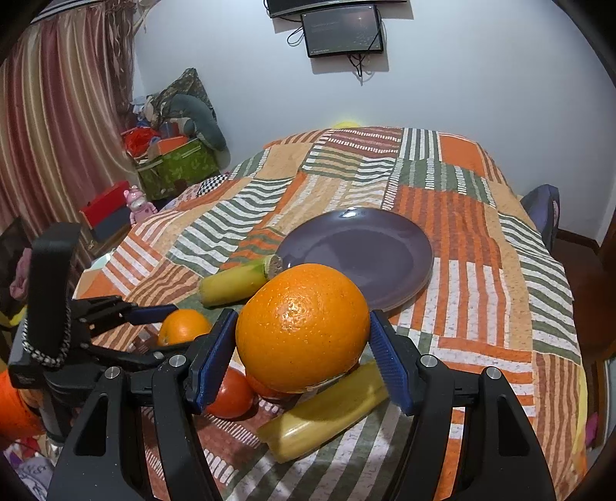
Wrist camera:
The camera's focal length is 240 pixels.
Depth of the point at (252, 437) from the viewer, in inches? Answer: 5.7 inches, roughly.
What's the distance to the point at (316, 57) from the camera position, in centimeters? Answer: The point at (316, 57) sits about 90.8 centimeters away.
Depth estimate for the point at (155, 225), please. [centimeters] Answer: I'd say 38.4 centimeters.
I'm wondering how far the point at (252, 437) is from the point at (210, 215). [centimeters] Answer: Just about 38.3 centimeters.
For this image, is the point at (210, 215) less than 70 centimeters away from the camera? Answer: Yes.
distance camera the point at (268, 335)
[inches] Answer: 3.6 inches or so.
